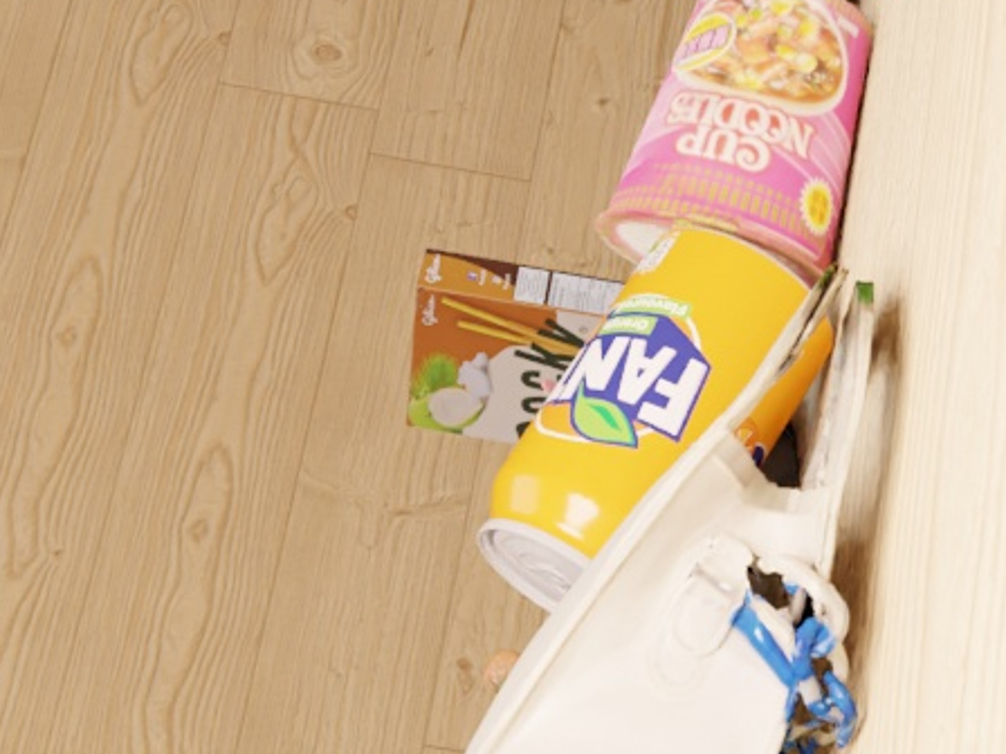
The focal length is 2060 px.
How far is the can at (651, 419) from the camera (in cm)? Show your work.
Endpoints: (777, 257), (533, 602)
Real size ≈ 15.5 cm
Size in pixels = √((777 − 533)² + (602 − 257)²) = 423 px
Depth = focal length × real size ÷ size in pixels = 2060 × 15.5 ÷ 423 = 75.5 cm
